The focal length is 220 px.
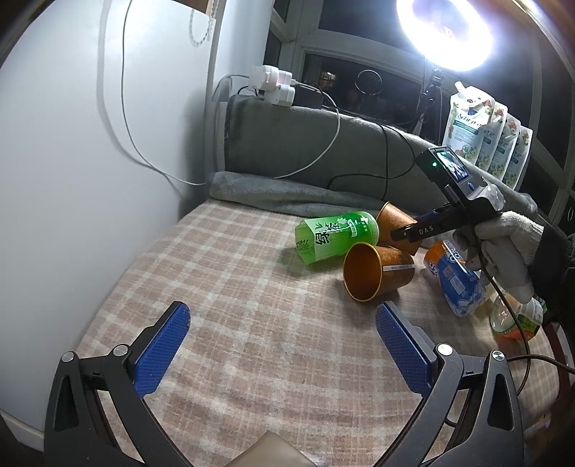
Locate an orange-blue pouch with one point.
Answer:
[452,280]

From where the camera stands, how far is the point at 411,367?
0.211 ft

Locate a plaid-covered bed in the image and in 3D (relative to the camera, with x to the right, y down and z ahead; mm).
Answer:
(223,294), at (-67, 62, 238)

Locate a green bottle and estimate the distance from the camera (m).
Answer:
[334, 235], 0.280 m

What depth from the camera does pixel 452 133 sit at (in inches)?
15.63

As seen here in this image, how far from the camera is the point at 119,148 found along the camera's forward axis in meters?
0.216

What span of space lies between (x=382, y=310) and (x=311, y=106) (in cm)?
38.3

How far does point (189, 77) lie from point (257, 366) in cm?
44.7

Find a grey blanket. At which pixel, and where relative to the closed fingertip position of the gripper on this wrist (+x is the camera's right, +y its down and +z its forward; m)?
(272,194), offset (-0.018, -0.115, 0.261)

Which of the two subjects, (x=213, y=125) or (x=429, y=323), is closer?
(x=429, y=323)

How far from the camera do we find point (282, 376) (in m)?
0.170

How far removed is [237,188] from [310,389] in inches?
13.33

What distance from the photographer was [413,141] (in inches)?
13.03

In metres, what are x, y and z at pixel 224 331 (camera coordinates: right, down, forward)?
(-0.058, 0.091, 0.199)

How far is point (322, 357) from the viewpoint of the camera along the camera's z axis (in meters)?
0.191

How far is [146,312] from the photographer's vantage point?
0.194 metres

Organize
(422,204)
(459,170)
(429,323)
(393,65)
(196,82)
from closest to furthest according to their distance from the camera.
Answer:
(459,170) → (429,323) → (196,82) → (422,204) → (393,65)

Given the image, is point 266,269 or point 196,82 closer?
point 266,269

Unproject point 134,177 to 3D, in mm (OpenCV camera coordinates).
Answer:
(-220, -91, 265)

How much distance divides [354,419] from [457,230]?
0.782ft

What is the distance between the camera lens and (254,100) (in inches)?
14.26
